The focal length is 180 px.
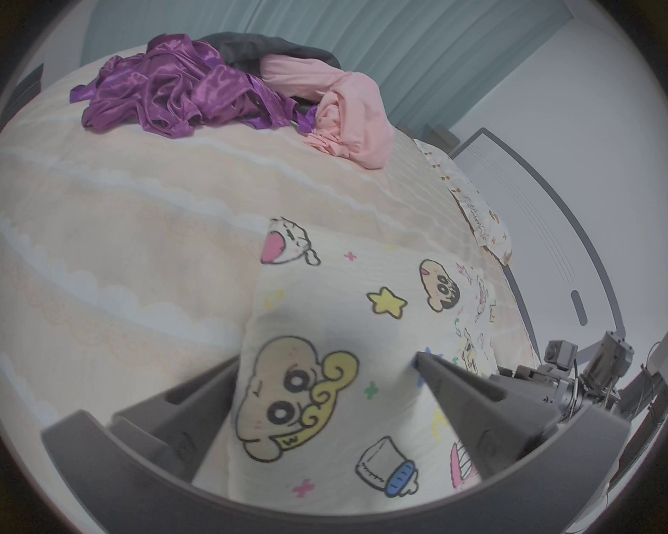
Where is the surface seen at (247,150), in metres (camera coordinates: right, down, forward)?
(-0.086, -0.116, 0.153)

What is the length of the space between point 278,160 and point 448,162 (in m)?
0.926

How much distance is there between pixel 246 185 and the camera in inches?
5.29

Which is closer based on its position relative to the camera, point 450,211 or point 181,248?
point 181,248

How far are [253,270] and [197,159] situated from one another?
0.115 metres

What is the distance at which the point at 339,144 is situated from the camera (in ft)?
0.757

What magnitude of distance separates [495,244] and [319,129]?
2.426 feet

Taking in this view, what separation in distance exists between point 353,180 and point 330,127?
84 mm

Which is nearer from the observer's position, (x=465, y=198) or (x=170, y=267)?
(x=170, y=267)

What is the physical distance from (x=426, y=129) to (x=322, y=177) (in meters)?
1.645

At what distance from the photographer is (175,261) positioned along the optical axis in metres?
0.083

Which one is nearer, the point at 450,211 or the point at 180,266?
the point at 180,266

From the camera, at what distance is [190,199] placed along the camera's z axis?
0.103 m

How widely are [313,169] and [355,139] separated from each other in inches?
3.57

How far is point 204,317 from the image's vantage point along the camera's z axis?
8.1cm

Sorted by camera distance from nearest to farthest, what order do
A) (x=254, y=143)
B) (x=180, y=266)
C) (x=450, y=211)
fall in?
(x=180, y=266) → (x=254, y=143) → (x=450, y=211)

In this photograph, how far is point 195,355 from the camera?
2.74 inches

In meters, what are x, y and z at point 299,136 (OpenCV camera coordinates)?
(-0.048, -0.183, 0.222)

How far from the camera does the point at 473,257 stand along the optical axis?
0.400m

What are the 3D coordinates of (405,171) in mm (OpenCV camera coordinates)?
(180, -242, 416)

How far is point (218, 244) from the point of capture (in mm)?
102

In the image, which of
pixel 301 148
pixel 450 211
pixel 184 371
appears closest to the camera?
pixel 184 371

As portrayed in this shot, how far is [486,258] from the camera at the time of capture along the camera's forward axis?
0.512 m
